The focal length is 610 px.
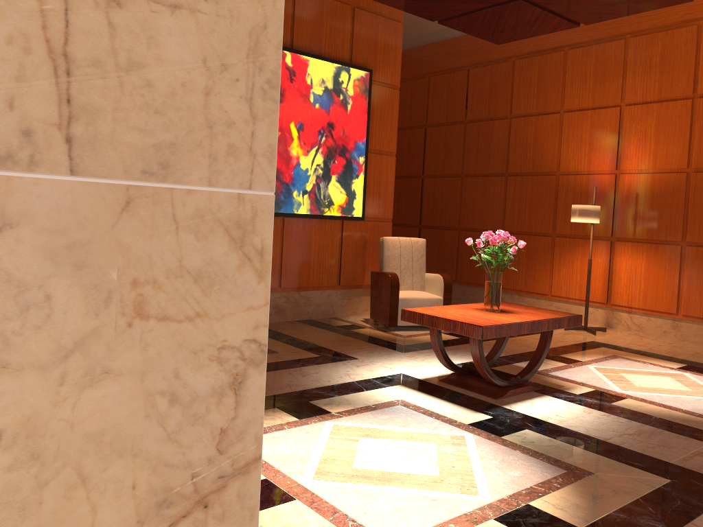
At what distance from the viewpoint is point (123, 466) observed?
0.72 metres

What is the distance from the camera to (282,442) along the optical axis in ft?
10.2

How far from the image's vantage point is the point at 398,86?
7376 mm

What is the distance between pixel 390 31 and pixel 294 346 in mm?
4016

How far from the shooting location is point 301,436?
10.5 feet

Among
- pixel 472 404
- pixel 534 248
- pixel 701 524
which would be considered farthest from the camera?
pixel 534 248

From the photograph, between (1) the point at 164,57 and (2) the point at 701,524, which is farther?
(2) the point at 701,524

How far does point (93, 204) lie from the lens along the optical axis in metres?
0.68

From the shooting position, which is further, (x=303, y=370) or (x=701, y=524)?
(x=303, y=370)

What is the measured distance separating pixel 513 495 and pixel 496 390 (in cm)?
159

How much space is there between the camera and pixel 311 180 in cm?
655

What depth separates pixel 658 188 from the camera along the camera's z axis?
6.88 metres

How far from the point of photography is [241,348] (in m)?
0.81

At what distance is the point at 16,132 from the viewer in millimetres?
630

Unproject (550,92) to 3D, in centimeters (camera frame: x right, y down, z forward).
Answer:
(260, -192, 797)

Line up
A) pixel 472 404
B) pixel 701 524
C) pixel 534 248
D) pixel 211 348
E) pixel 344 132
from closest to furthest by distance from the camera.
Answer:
pixel 211 348 < pixel 701 524 < pixel 472 404 < pixel 344 132 < pixel 534 248

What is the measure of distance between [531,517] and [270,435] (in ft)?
4.50

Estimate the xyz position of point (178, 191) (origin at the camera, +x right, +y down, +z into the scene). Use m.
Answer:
(-0.21, -0.06, 0.75)

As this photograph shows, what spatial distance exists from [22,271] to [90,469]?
243 millimetres

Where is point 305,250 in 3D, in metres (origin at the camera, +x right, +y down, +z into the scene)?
(-0.50, 0.13, 6.63)

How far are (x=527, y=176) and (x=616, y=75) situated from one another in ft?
5.42

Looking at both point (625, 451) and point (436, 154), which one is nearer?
point (625, 451)

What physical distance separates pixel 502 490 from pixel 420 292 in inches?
156
